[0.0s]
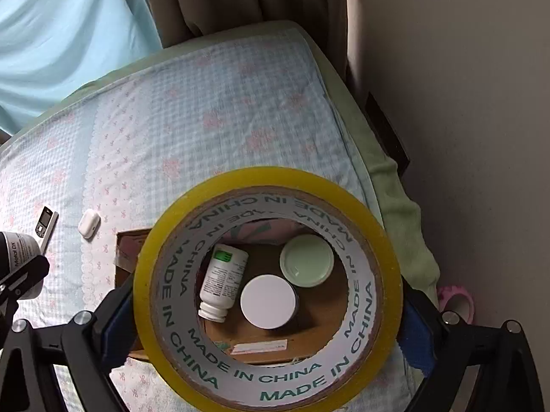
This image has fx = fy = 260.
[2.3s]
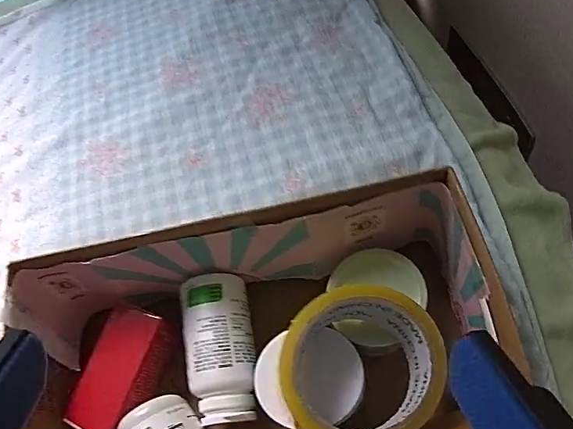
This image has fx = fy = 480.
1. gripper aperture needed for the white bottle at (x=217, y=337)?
about 48 millimeters
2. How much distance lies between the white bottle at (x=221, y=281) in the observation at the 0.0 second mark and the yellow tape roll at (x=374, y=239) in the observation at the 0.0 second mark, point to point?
about 277 millimeters
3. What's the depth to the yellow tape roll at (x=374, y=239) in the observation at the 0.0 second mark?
about 84 millimeters
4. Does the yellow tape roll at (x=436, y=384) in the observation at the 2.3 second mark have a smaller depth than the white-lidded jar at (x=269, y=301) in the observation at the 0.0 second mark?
yep
